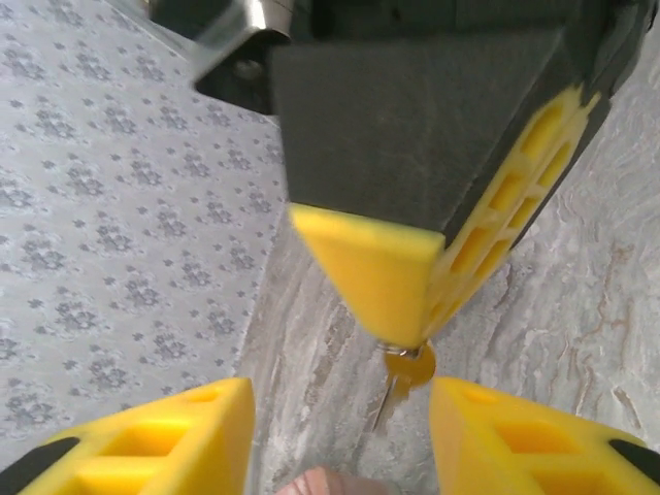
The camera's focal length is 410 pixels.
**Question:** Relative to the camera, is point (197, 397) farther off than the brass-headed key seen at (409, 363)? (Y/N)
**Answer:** N

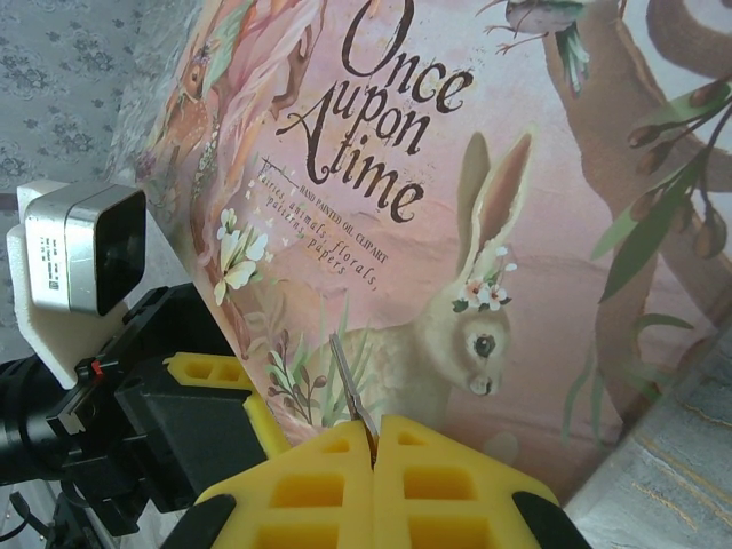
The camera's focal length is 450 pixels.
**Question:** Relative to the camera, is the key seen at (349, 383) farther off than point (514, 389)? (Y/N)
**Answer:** Y

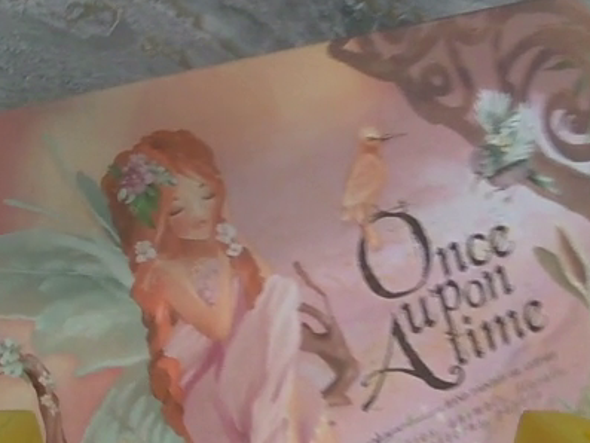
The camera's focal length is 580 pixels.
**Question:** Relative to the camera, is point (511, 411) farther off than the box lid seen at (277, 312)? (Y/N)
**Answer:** Y

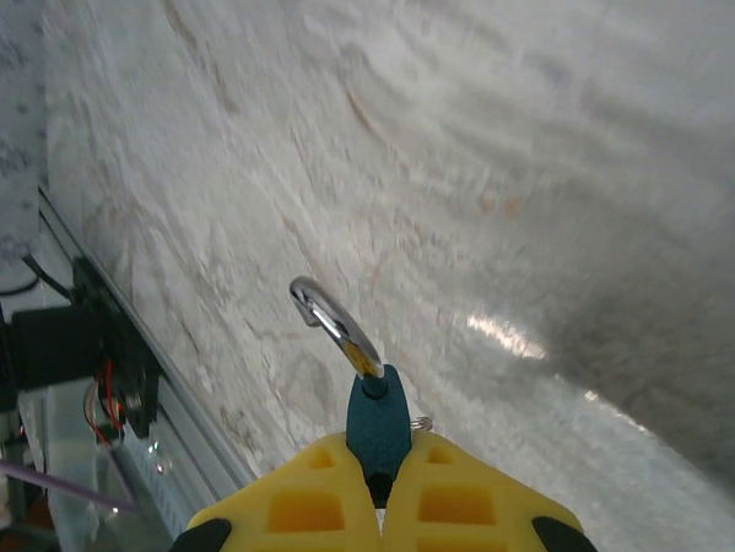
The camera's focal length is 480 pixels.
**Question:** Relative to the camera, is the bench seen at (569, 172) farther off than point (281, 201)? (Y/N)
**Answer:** N

